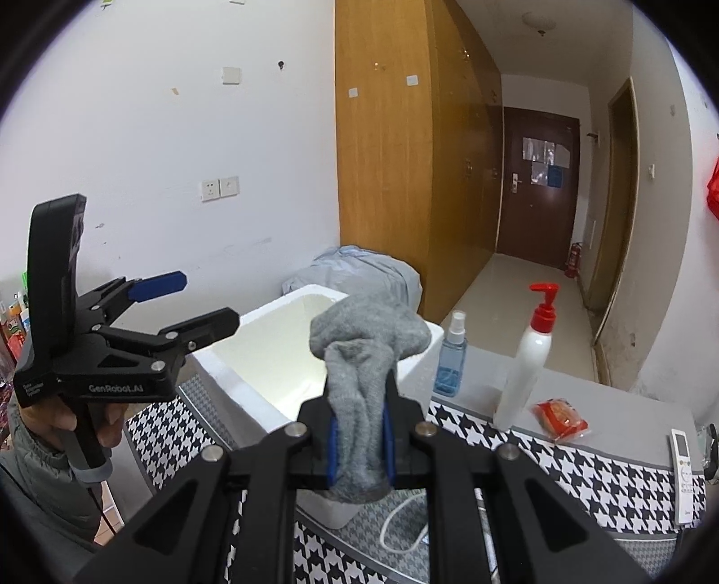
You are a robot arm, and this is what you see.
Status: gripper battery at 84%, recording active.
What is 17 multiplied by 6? 17 multiplied by 6 is 102.
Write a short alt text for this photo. A gripper holds a grey fabric item over a table in a room that opens onto a hallway.
Tell me how far into the scene the spot at pixel (269, 359) sits, measured from the camera. A rough figure will do. The range from the camera to the spot at pixel (269, 359) is 12 in.
please estimate depth for the smooth white pump bottle at pixel (525, 364)
A rough figure will do. The camera is separated from the smooth white pump bottle at pixel (525, 364) by 10 in.
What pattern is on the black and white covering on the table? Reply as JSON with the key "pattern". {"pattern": "houndstooth"}
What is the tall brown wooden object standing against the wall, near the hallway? It is a large wooden cabinet or wardrobe.
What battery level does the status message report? 84%
Between the red crinkly packet at pixel (560, 420) and the spot at pixel (269, 359), what's the distance? A rough figure will do. The distance separating the red crinkly packet at pixel (560, 420) and the spot at pixel (269, 359) is roughly 15 in.
Guess how far the sock at pixel (364, 359) is from the lens. A rough figure will do. The scene depth at the sock at pixel (364, 359) is 4 in.
